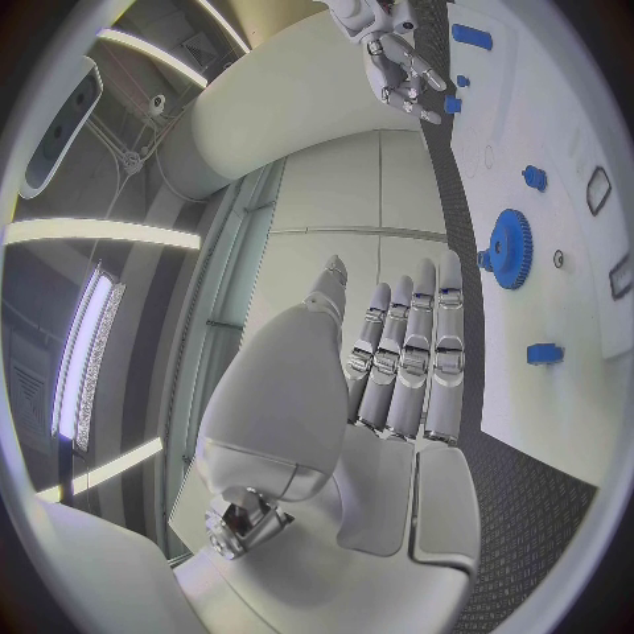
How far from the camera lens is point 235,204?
1.74 metres

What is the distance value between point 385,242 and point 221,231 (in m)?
1.63

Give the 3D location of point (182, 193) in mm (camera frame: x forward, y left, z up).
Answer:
(1261, 1331, 972)

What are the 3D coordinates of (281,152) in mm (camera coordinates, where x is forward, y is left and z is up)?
(1097, 288, 994)

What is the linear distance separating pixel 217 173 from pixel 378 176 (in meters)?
1.29

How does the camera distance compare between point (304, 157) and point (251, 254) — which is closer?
point (304, 157)

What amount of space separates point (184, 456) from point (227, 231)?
2.04m

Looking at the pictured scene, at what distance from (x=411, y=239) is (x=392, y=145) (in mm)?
671

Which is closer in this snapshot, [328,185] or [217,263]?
[328,185]

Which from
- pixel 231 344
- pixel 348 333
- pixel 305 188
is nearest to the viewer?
pixel 348 333

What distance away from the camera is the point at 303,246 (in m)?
1.11

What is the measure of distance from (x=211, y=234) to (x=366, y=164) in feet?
4.81

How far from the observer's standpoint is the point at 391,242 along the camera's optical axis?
954mm

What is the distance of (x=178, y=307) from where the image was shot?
1.29 metres

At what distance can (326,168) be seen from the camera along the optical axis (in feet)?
3.81

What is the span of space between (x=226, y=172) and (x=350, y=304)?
1344 millimetres

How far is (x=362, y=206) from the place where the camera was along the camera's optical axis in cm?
102.8

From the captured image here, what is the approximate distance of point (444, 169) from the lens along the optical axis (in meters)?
0.27

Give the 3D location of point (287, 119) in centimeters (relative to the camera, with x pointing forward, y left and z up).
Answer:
(85.8, 21.3, 101.9)

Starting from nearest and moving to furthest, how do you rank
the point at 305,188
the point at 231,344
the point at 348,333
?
the point at 348,333 → the point at 305,188 → the point at 231,344

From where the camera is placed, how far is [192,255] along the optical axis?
54.66 inches

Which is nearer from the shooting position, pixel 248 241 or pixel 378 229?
pixel 378 229

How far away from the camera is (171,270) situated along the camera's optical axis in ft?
4.34
